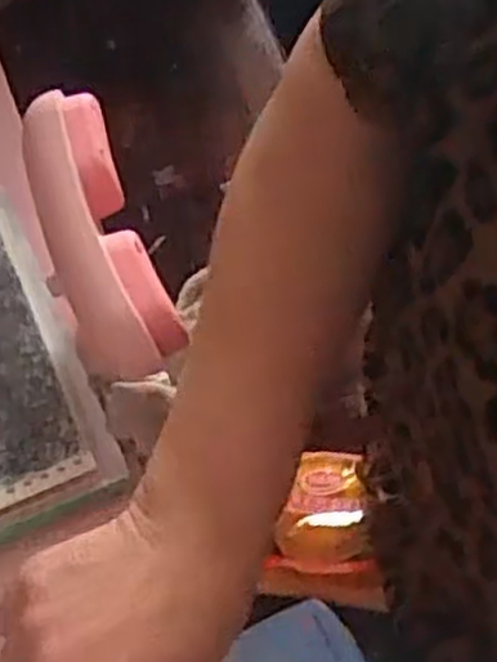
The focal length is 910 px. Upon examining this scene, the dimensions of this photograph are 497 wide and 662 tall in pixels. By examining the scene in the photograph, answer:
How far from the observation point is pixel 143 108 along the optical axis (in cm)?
66.3

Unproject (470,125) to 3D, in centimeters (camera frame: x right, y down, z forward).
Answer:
(6.9, -6.4, 27.5)

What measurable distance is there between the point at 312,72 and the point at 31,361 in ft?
0.855

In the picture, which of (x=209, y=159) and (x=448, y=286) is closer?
(x=448, y=286)

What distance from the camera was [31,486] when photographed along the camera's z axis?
50.5cm

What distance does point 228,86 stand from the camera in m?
0.667

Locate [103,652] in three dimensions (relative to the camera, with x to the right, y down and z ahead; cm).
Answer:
(-5.1, 11.5, 33.5)

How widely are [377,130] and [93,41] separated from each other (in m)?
0.416

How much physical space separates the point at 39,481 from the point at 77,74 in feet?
1.067

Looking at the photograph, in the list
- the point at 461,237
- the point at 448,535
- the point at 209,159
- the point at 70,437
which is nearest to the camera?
the point at 461,237

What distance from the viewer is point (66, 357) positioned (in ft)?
1.757

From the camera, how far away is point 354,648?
0.505 m

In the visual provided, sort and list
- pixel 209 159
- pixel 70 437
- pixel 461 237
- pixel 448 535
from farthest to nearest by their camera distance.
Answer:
pixel 209 159 → pixel 70 437 → pixel 448 535 → pixel 461 237

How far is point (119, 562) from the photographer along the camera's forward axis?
0.355 metres

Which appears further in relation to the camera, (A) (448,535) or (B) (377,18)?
(A) (448,535)

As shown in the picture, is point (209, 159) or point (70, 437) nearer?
point (70, 437)

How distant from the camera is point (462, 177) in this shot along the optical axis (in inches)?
11.08

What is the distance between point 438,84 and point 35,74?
47.5 centimetres

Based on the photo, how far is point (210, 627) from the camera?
0.349 m

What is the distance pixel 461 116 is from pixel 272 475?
0.164m

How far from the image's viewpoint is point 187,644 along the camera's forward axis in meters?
0.344

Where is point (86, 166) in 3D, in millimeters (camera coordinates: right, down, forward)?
(-85, -87, 487)
